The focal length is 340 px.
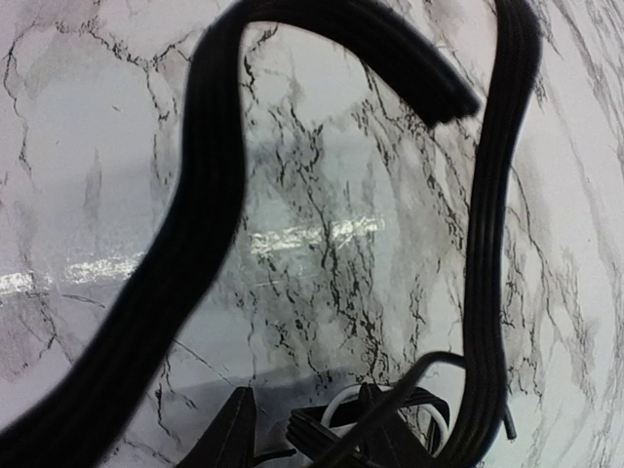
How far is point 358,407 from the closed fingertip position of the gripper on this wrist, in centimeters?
2.2

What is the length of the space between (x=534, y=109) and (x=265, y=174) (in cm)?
13.6

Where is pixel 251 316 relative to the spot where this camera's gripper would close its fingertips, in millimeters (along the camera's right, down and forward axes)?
(-17, -27, 3)

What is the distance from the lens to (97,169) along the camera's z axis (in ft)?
0.28

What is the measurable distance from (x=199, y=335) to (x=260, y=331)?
18 millimetres

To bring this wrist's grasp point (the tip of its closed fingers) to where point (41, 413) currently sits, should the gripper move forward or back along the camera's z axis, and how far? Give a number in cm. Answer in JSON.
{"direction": "back", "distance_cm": 1.7}

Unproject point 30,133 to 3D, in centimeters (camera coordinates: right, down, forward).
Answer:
(-8.8, -3.2, 8.0)

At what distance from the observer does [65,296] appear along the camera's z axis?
0.08 m

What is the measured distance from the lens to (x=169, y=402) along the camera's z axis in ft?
0.29

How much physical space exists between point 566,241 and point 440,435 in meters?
0.11

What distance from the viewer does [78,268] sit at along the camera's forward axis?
8.4cm

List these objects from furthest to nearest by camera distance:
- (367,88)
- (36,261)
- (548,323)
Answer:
(548,323) > (367,88) > (36,261)

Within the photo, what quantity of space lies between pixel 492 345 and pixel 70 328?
0.505 ft

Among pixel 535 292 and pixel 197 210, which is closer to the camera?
pixel 197 210

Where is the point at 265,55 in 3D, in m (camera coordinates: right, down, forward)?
(-0.013, -0.058, 0.100)

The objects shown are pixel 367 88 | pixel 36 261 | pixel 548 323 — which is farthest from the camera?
pixel 548 323

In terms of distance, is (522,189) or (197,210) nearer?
(197,210)

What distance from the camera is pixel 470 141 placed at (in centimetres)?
11.9

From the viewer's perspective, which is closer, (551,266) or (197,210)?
(197,210)

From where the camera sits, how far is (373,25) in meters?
0.11

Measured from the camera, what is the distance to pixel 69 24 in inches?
3.25

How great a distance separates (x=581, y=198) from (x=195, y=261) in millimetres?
191

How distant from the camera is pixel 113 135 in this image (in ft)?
0.29

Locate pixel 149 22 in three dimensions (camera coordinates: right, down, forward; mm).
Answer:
(-52, -70, 90)

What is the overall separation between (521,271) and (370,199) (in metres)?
0.08

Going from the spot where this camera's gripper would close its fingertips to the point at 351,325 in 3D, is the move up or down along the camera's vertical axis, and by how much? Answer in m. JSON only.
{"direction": "up", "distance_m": 0.022}

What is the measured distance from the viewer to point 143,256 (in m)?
0.09
